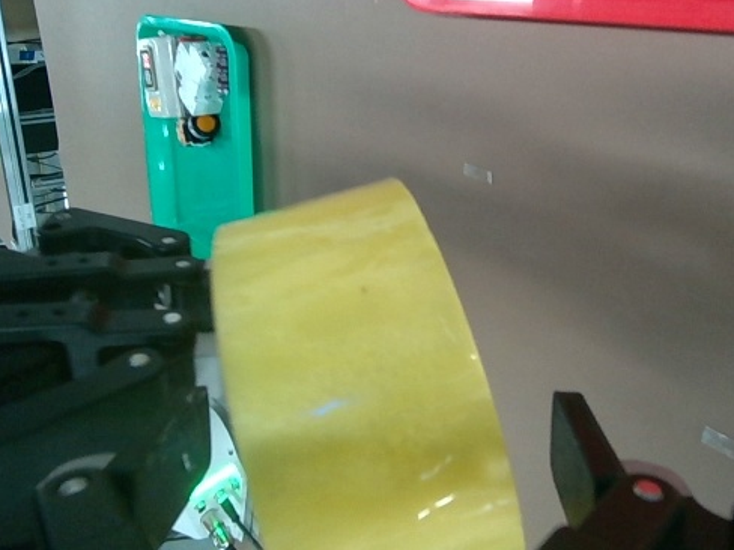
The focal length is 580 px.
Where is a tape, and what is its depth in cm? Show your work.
Position in the image: (369, 433)
Endpoints: (233, 424), (477, 359)
Size in the image = √((477 - 233)² + (424 - 359)²) = 253 px
Physical size ≈ 5.9 cm
Distance = focal length × physical size / size in the image = 580 × 5.9 / 253 = 13.5 cm
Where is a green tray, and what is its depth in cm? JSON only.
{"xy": [202, 185], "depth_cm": 78.6}
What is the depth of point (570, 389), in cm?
42.6
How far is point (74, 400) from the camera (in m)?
0.127
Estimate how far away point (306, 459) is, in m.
0.133
